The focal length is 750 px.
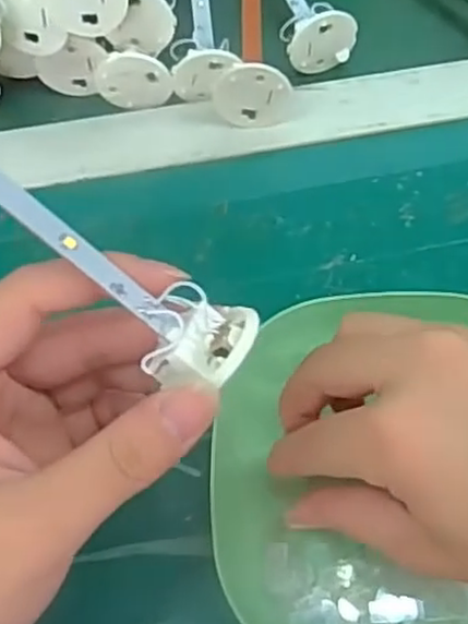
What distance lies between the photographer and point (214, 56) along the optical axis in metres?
0.376

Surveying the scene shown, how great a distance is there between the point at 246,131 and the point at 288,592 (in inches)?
8.72

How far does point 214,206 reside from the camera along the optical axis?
14.42 inches

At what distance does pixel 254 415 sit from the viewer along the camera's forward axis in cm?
31.1

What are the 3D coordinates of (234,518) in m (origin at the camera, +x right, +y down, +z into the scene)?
(0.001, 0.080, 0.297)

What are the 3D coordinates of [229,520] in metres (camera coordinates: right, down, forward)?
(0.000, 0.080, 0.297)

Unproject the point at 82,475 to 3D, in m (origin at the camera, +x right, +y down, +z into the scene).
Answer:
(-0.038, 0.041, 0.199)

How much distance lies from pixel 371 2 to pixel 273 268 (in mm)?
194

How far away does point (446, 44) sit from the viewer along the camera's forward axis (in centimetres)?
40.7

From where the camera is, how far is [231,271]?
348mm

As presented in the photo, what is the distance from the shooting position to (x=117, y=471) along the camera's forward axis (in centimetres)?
20.2

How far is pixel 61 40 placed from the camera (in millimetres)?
378

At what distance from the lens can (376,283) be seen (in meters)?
0.341

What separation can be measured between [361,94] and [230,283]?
0.131m

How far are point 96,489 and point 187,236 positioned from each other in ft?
0.587

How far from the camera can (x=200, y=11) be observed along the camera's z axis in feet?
1.340
